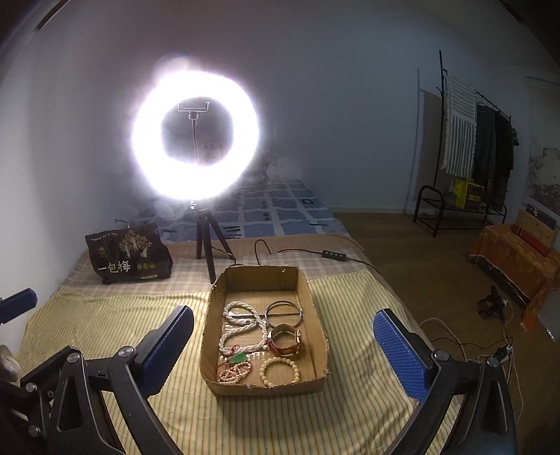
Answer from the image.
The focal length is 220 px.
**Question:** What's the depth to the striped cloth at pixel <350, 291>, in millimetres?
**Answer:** It's 459 mm away.

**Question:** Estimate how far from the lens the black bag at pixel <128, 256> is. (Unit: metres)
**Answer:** I'd say 0.46 m.

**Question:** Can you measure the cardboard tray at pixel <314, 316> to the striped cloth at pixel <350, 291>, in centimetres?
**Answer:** Around 16 cm.

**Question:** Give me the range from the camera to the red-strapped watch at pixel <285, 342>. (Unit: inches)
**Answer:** Close to 13 in.

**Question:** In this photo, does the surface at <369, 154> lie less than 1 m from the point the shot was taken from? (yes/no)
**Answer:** No

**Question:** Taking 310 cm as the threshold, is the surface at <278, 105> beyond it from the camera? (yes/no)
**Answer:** No

